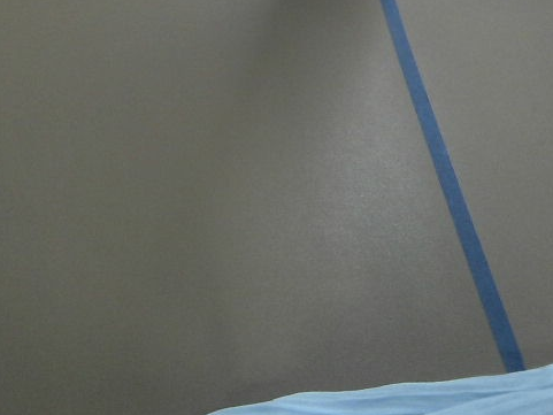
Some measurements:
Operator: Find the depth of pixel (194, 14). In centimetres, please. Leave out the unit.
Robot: 32.1
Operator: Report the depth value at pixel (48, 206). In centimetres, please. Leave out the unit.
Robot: 25.5
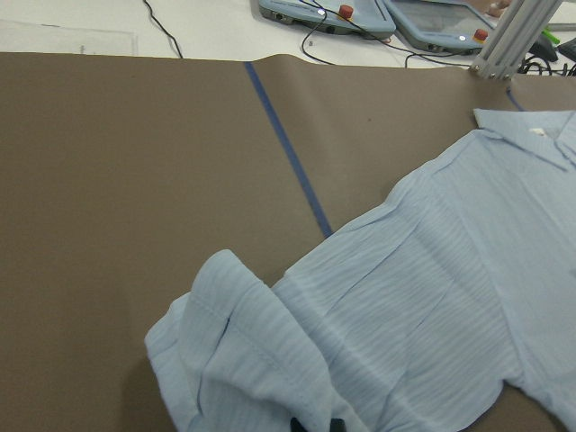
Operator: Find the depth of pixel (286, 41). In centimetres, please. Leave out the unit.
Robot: 80.2
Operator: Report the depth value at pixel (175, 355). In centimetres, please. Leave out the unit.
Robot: 21.3
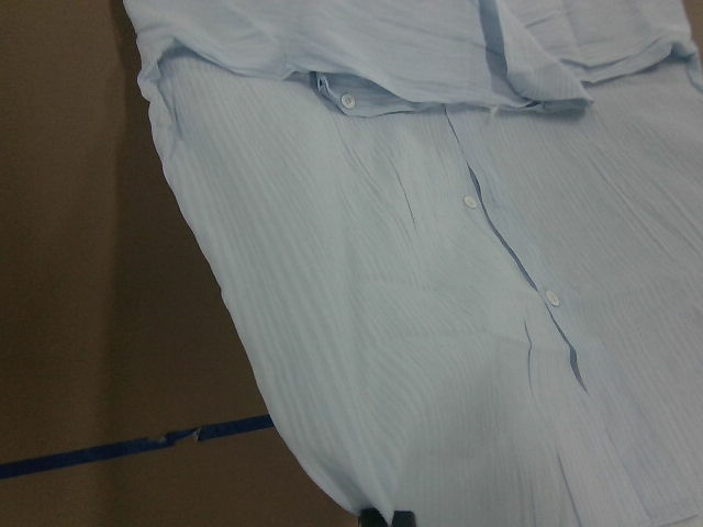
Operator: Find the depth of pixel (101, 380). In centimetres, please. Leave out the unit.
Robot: 34.1
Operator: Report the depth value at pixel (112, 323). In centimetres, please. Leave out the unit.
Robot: 34.6
